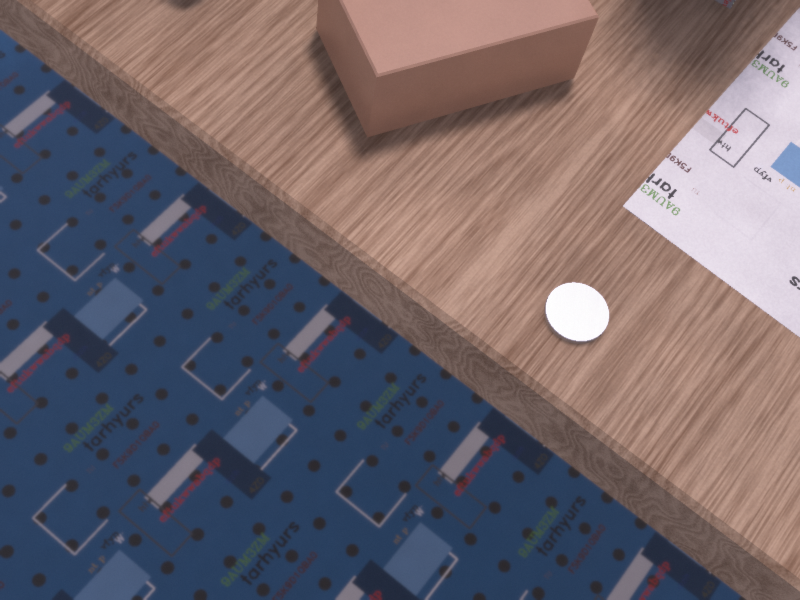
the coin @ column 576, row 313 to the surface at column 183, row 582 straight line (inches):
31.9
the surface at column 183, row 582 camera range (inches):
41.3
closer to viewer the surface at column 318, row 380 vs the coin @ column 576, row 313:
coin @ column 576, row 313
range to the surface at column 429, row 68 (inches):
12.7
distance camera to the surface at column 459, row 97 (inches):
13.5
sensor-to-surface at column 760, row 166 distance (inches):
14.0
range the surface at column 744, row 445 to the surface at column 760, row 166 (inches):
3.7
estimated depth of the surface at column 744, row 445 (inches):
12.3
